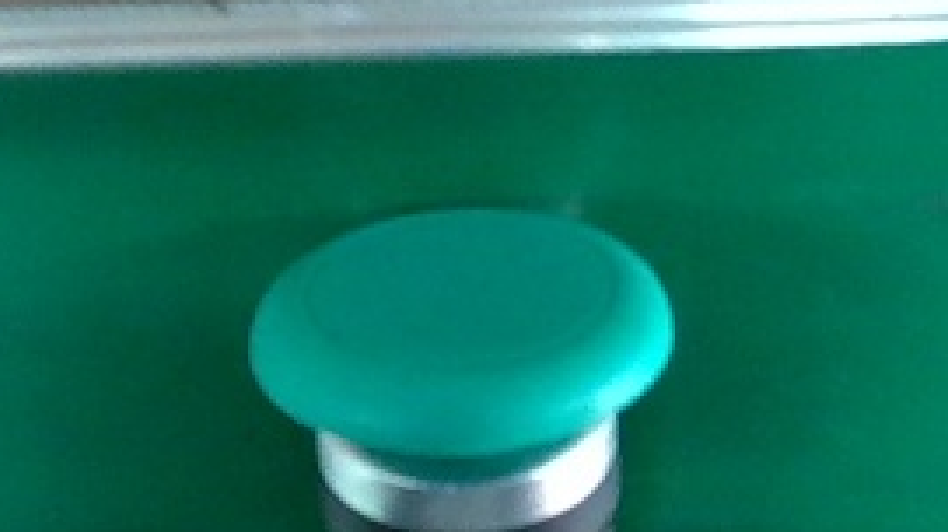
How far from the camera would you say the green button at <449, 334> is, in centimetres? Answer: about 12.5 cm
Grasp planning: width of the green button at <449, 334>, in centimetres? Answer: about 3.9 cm
